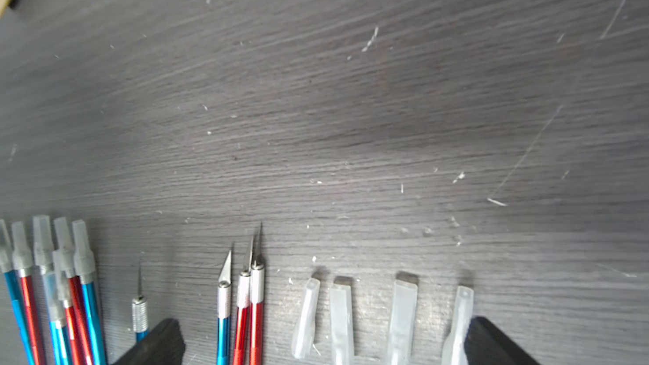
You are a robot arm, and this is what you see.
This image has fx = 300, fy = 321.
[INFO] end effector lateral offset to the translucent protective cap located at [305, 329]: 0.016 metres to the left
[INFO] the translucent protective cap located at [305, 329] approach depth from the fingertips: 0.050 metres
